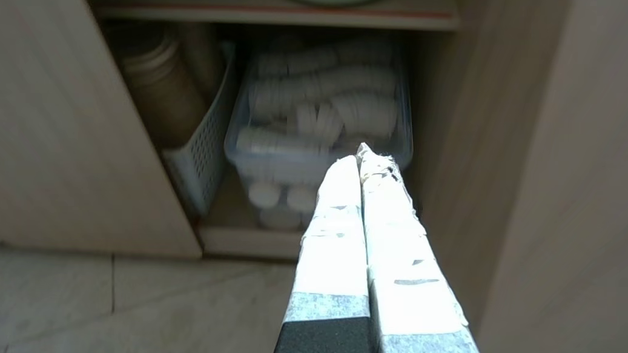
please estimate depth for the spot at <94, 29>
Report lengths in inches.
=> 17 in
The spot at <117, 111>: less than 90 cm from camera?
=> yes
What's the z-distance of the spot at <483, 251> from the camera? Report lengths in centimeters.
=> 39 cm
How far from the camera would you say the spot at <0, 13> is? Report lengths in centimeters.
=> 41 cm
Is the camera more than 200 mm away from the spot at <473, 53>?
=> yes
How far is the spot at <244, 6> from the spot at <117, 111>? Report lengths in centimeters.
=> 21 cm
